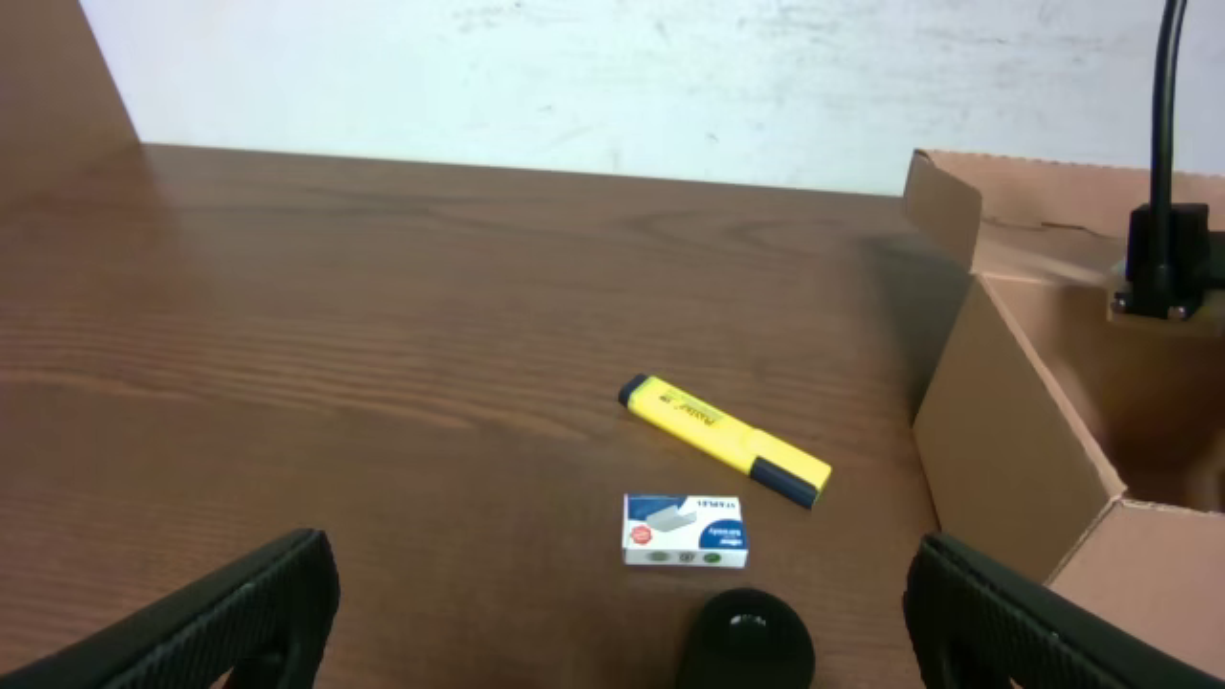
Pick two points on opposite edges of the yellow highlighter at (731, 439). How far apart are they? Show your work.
Physical span: about 11.3 cm
Endpoints: (629, 383), (822, 489)
Span in pixels = sqrt((822 - 629)^2 + (489 - 383)^2) = 220 px
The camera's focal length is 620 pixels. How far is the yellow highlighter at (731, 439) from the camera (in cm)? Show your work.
Distance = focal length * physical span / span in pixels = 620 * 11.3 / 220 = 31.8 cm
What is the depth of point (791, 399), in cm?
36.0
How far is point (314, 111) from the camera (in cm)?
60.3
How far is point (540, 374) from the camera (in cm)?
37.2
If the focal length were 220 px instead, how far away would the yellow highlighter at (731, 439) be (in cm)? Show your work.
Distance = focal length * physical span / span in pixels = 220 * 11.3 / 220 = 11.3 cm
